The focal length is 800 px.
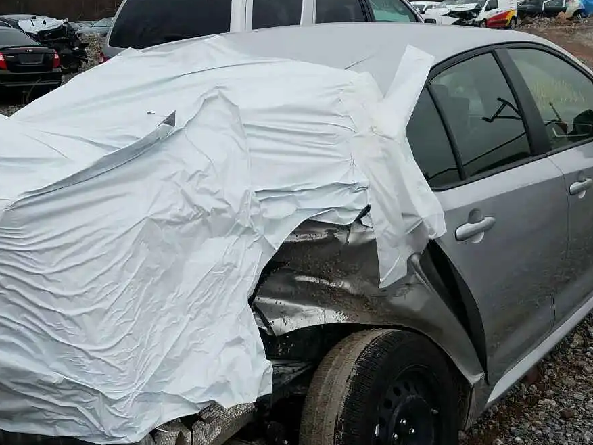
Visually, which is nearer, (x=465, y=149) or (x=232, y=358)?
(x=232, y=358)

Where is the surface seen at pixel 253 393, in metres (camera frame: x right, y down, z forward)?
(-0.11, 0.44, 2.04)

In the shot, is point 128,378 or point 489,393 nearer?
point 128,378

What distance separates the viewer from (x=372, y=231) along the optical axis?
2561 millimetres

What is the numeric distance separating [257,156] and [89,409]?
37.4 inches

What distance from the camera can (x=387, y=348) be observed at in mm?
2611

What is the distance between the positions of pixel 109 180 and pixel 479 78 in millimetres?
1989

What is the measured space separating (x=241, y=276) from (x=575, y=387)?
8.46ft

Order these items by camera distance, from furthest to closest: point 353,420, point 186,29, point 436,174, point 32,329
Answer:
point 186,29 → point 436,174 → point 353,420 → point 32,329

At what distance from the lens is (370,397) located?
249 centimetres

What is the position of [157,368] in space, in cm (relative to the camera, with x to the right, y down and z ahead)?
(-34, 36, 191)

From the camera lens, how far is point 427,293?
2.80 meters

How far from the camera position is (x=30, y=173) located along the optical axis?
6.41 feet

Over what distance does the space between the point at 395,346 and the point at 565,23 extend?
3477 centimetres

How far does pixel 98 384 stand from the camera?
5.96 ft

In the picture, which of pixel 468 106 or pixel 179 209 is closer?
pixel 179 209

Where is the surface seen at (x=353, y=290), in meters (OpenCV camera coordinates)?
(0.18, 0.22, 2.60)

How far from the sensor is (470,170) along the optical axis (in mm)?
3126

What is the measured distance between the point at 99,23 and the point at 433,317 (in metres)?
30.2

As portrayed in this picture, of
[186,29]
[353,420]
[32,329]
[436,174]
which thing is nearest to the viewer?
[32,329]

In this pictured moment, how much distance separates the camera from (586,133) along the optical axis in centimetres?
419

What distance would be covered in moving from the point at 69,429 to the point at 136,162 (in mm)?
706

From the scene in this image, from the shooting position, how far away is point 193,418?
2142 millimetres
